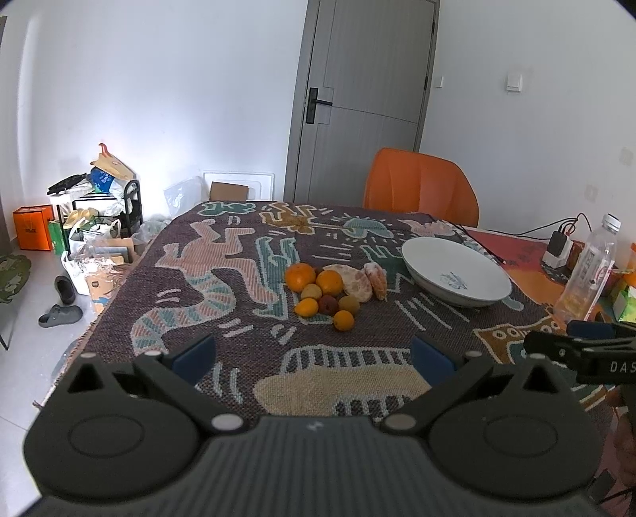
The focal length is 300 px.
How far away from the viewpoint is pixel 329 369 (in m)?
0.288

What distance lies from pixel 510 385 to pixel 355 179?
1.976 m

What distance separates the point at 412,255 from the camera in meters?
0.495

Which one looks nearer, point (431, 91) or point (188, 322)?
point (188, 322)

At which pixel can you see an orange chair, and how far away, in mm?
[421,183], 1027 mm

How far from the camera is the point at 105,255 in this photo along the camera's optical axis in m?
1.122

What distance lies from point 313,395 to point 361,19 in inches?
80.63

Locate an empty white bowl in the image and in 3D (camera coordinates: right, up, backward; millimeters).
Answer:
(429, 255), at (215, 19, -521)

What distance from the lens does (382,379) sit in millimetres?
284

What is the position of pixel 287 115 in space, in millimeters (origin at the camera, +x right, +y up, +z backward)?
(-169, 931, -1671)

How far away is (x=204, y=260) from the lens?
0.435 meters

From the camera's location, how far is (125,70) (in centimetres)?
131.0

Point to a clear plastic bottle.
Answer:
(588, 271)

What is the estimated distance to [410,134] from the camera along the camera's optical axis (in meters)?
1.820

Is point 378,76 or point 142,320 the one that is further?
point 378,76

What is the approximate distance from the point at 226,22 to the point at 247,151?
90.1 cm

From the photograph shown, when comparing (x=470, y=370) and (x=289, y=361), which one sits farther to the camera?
(x=289, y=361)

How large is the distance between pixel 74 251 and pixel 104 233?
0.273m

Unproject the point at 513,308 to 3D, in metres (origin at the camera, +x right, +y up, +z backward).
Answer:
(0.345, -0.075, -0.423)

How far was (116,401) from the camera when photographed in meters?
0.056
